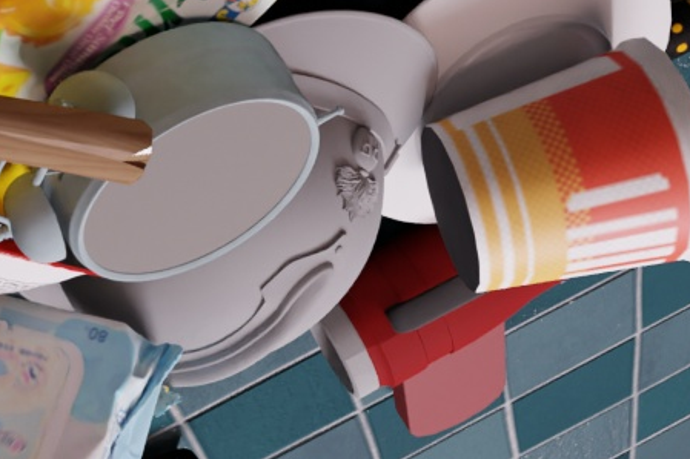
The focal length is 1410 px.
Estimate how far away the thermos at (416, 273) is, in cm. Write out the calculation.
Opposite edges: (360, 395), (552, 282)
Actual size across the view ≈ 14.2 cm
Size in the image = √((552 − 360)² + (395 − 282)²) = 223 px
Depth = focal length × actual size / size in the image = 1410 × 14.2 / 223 = 89.8 cm
